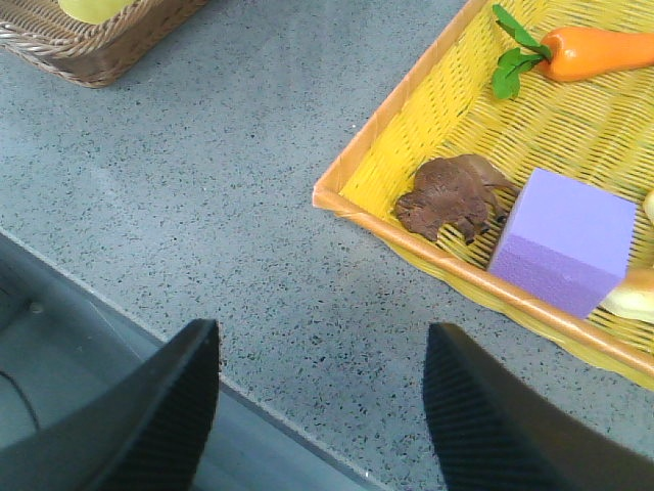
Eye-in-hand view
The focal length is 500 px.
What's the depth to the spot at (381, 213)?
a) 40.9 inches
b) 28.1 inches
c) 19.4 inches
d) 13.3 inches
d

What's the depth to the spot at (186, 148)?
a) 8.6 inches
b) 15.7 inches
b

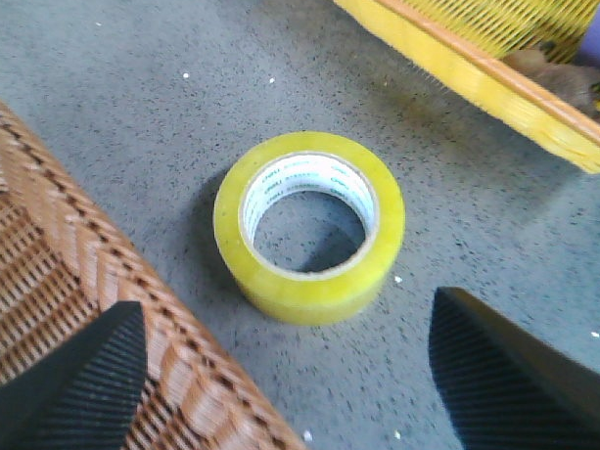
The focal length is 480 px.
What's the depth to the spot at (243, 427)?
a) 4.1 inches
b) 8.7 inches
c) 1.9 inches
b

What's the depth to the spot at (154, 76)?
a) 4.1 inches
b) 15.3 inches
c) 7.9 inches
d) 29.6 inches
b

